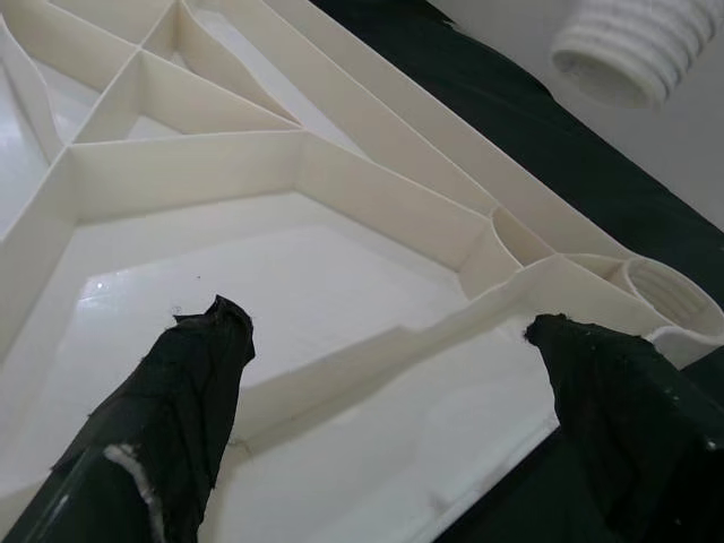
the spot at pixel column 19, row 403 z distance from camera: 12.8 cm
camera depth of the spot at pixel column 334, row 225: 24.3 cm
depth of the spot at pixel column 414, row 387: 18.4 cm
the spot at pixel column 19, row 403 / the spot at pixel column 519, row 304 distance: 21.3 cm
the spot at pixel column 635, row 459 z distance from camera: 6.9 cm
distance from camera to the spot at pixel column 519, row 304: 24.3 cm
